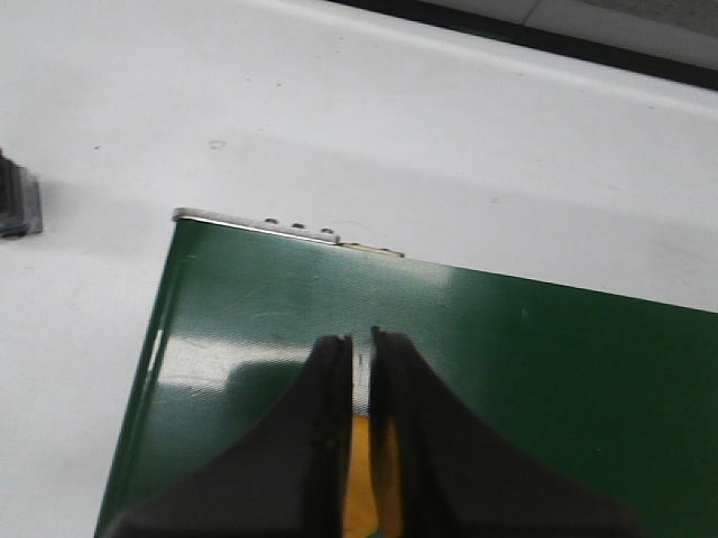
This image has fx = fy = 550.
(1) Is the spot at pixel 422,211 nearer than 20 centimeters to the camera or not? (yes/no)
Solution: No.
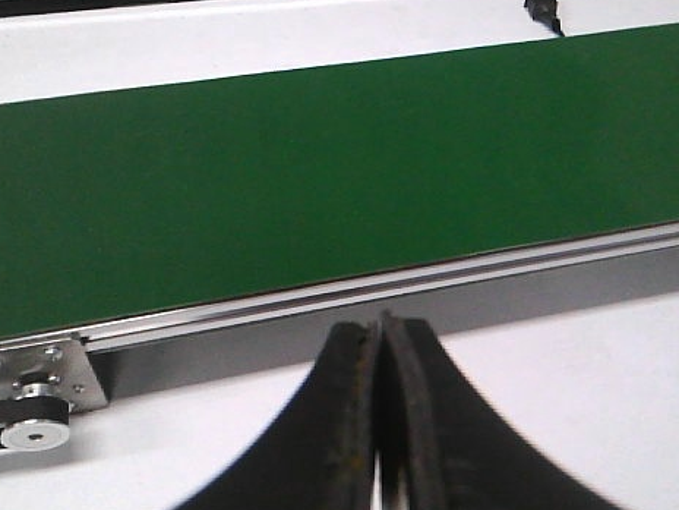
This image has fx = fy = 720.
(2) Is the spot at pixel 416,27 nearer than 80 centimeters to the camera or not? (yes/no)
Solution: Yes.
